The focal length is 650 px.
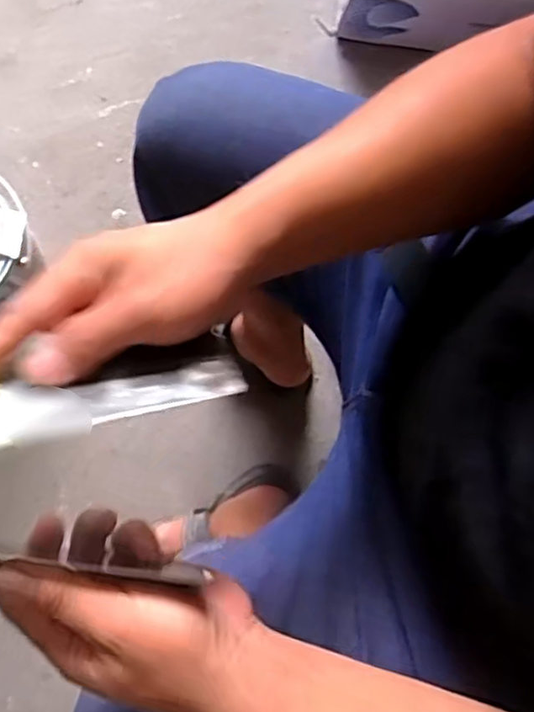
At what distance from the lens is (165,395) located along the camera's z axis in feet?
0.933

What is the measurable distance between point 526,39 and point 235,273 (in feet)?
0.653

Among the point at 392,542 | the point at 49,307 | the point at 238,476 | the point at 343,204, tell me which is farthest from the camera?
the point at 238,476

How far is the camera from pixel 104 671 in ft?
1.009

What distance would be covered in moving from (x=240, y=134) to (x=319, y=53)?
1.988ft

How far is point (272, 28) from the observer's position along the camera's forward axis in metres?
0.958

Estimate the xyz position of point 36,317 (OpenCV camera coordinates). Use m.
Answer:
(-0.105, -0.018, 0.288)

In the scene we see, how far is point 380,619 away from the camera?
1.528ft

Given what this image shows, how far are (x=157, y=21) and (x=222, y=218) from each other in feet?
2.549

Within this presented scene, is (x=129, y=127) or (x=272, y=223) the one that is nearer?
(x=272, y=223)

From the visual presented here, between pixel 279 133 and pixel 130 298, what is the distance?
24.9 cm

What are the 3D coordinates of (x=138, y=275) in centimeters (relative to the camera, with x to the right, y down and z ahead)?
(-5.7, -3.6, 28.2)

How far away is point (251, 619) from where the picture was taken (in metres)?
0.352

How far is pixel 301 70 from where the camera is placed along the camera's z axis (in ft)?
3.292

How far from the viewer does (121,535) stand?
1.202ft

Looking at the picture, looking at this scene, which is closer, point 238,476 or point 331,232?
point 331,232

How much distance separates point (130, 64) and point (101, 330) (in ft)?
2.554

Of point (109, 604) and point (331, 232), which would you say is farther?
point (331, 232)

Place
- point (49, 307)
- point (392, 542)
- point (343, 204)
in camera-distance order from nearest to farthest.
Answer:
point (49, 307) → point (343, 204) → point (392, 542)

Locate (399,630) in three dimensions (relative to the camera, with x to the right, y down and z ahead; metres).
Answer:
(0.080, 0.168, 0.465)

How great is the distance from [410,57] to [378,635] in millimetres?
836

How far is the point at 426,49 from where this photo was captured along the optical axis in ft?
3.199

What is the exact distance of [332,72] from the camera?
39.40 inches
